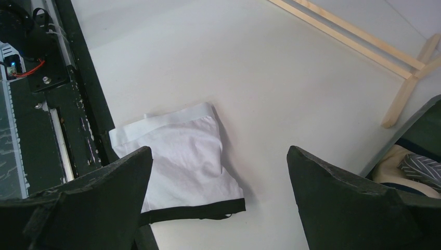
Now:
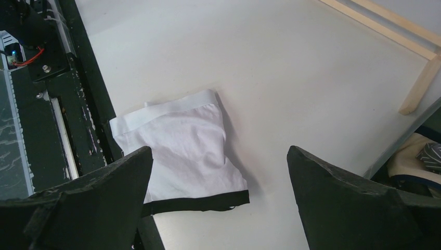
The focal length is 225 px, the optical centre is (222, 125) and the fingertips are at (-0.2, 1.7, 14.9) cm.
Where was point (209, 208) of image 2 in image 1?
[207, 216]
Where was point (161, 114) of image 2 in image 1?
[161, 126]
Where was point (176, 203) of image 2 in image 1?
[174, 212]
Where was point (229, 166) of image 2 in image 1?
[226, 176]
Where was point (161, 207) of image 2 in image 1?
[160, 215]
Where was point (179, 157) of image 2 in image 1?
[177, 167]
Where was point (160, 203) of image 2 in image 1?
[158, 212]
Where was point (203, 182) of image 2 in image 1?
[201, 191]
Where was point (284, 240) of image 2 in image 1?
[278, 247]
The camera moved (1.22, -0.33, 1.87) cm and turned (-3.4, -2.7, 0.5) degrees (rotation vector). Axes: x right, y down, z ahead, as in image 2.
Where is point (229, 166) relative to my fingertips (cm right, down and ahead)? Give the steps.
In image 1: (226, 176)
Lens distortion: small
With the camera's turn undone = (226, 176) rotated by (3.4, 2.7, -0.5) degrees = (237, 162)
Shift in x = 237 - 229 = 8 px, too small to triangulate
Estimated depth ≈ 32.4 cm
Right of the camera = (x - centre x) * depth / focal length = (229 - 222) * 32.4 / 225 = 1.0 cm
Down from the camera = (y - centre y) * depth / focal length = (166 - 125) * 32.4 / 225 = 5.9 cm
Offset = (right, down, depth) - fingertips = (1.0, 5.9, 32.4) - (-0.2, 1.7, 14.9) = (1.2, 4.2, 17.5) cm
Between the fingers? no
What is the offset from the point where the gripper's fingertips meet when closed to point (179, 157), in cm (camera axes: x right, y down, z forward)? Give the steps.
In image 1: (177, 167)
Lens distortion: small
With the camera's turn undone = (177, 167) rotated by (3.4, 2.7, -0.5) degrees = (189, 153)
Shift in x = 189 - 179 = 10 px
Pixels from centre = 189 - 222 = -33 px
Depth = (focal length * move right - pixels from centre * move ahead) / shift = (225 * 1.22 - (-33) * 1.87) / 10 = (274.5 - (-61.71)) / 10 = 336.21 / 10 = 33.6 cm
Right of the camera = (x - centre x) * depth / focal length = (179 - 222) * 33.6 / 225 = -6.4 cm
Down from the camera = (y - centre y) * depth / focal length = (157 - 125) * 33.6 / 225 = 4.8 cm
Offset = (right, down, depth) - fingertips = (-6.4, 4.8, 33.6) - (-0.2, 1.7, 14.9) = (-6.2, 3.1, 18.7) cm
Between the fingers? no
